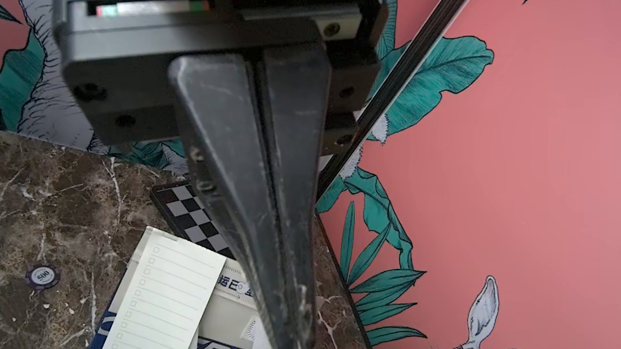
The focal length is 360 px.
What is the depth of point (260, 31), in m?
0.105
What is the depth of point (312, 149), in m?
0.102
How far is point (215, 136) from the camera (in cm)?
9.5
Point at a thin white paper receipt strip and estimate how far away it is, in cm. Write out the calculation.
Location: (173, 271)
Endpoints: (122, 302), (196, 331)
Span in the image = sqrt((196 - 122)^2 + (331 - 302)^2) = 79 px
Actual span ≈ 7.0 cm
Distance from the camera = focal length * actual span / span in the image = 360 * 7.0 / 79 = 31.9 cm
